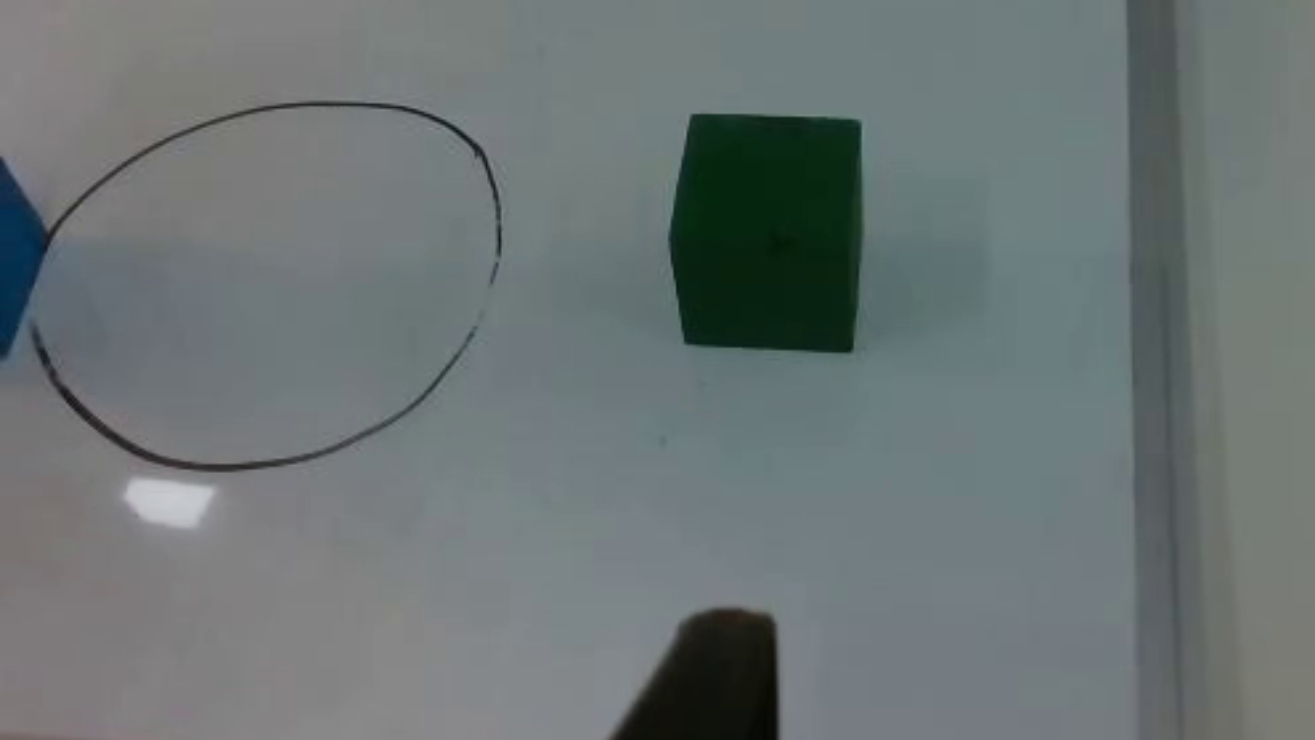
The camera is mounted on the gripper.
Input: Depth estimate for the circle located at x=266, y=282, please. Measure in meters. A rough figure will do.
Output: 0.49 meters.
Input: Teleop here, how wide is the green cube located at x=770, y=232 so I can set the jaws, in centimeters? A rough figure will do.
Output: 5 centimeters.
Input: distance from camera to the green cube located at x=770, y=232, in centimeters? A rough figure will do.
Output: 42 centimeters.
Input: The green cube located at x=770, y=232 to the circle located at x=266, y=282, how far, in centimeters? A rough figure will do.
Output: 17 centimeters.
